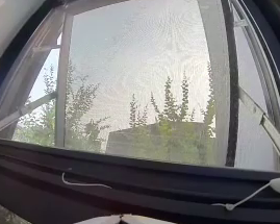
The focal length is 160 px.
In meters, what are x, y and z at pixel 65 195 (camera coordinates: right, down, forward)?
(-0.104, 0.114, 0.184)

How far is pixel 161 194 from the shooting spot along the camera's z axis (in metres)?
0.16

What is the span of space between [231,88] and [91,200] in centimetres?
48.7

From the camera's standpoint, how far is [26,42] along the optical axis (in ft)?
1.51

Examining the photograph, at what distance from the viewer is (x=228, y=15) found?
0.48m

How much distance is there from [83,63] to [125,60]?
18.7cm

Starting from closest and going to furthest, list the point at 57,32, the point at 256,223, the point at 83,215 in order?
the point at 256,223, the point at 83,215, the point at 57,32

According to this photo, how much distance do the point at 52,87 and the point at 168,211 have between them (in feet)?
2.15

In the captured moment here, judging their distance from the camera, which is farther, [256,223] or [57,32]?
[57,32]

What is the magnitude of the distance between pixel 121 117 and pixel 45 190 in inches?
15.94

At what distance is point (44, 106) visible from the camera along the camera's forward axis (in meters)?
0.57

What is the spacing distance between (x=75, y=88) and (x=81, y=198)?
550 millimetres

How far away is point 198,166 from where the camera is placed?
0.17 m

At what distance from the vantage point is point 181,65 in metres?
0.55

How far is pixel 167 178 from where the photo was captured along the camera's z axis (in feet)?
0.56

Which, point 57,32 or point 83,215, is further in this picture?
point 57,32

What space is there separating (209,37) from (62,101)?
2.045 feet

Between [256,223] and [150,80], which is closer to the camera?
[256,223]

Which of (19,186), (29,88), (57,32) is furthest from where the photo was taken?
(57,32)

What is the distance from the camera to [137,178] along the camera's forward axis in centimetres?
17.6

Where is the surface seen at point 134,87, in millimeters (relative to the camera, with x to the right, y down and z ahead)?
(-18, -87, 580)

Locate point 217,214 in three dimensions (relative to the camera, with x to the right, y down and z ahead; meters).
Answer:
(0.086, 0.105, 0.141)

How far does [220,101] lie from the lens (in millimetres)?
496
